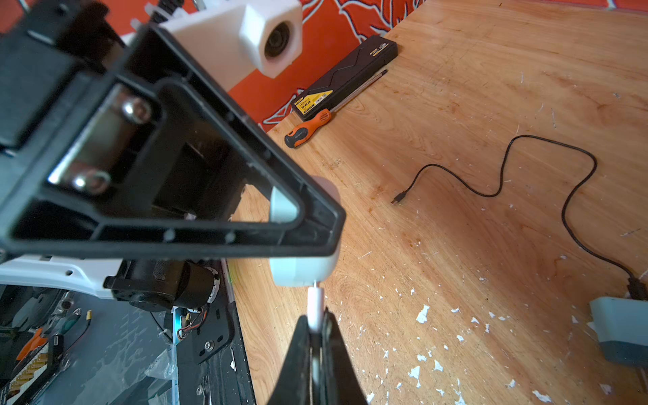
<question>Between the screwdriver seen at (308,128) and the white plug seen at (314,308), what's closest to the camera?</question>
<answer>The white plug</answer>
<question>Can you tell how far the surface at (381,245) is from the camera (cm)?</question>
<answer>Around 31.5 cm</answer>
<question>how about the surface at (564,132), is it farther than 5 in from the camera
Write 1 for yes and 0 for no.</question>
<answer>1</answer>
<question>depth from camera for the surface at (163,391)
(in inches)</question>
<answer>Around 13.6 in</answer>
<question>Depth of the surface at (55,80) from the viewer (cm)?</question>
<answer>Around 6.1 cm</answer>
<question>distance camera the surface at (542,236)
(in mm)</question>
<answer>Around 247 mm</answer>
